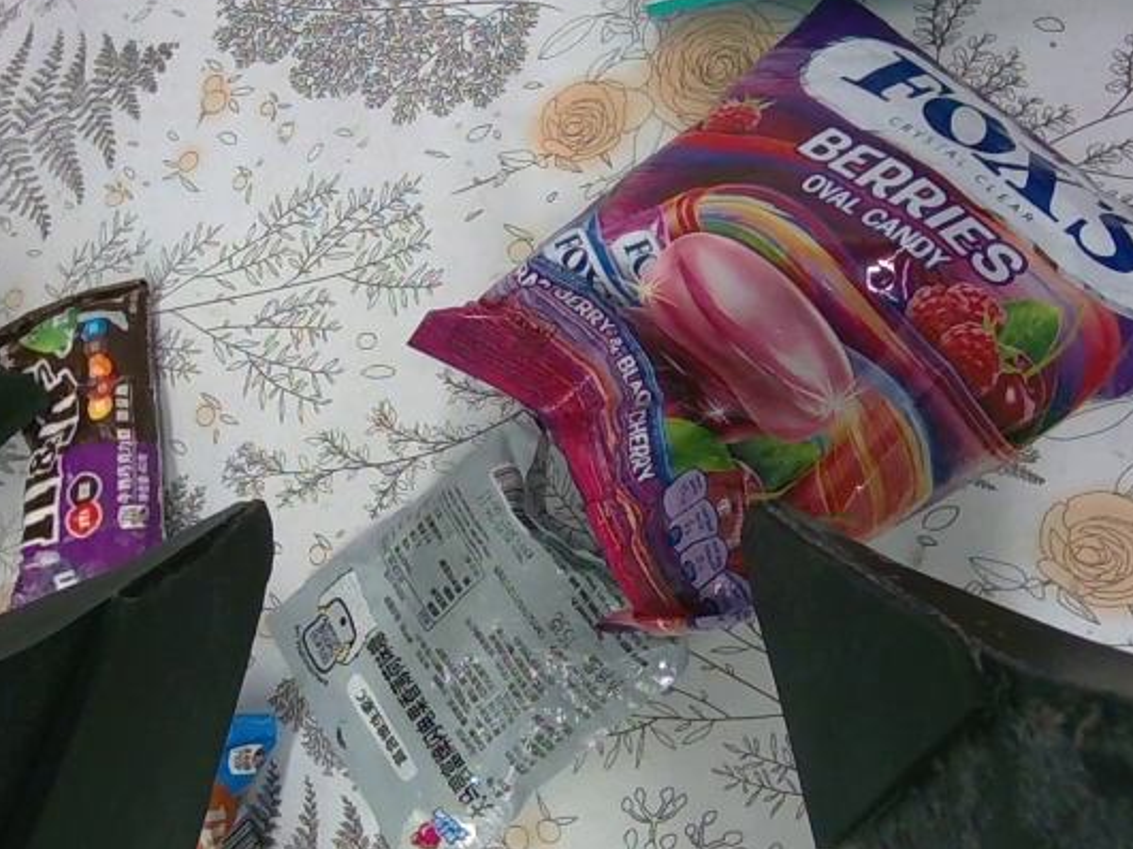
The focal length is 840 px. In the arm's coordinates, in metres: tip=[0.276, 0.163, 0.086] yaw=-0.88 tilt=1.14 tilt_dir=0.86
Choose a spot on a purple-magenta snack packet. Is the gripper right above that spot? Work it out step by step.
Purple-magenta snack packet: pixel (92, 485)
Going straight down, the gripper lands at: (593, 549)
Gap right in the picture ≈ -0.156 m
Gap up in the picture ≈ 0.023 m
Picture right, in the arm's axes = (cos(yaw), sin(yaw)) = (cos(-0.88), sin(-0.88)) = (0.637, -0.771)
Picture up, in the arm's axes = (-sin(yaw), cos(yaw)) = (0.771, 0.637)
Move = gap right × picture right + gap up × picture up = -0.156 × (0.637, -0.771) + 0.023 × (0.771, 0.637) = (-0.082, 0.135) m
Target = tip + move = (0.276, 0.163) + (-0.082, 0.135) = (0.194, 0.298) m
Length of the move = √((-0.082)² + 0.135²) = 0.158 m
Lined up (within 0.02 m)? 0.158 ≥ 0.02, so no
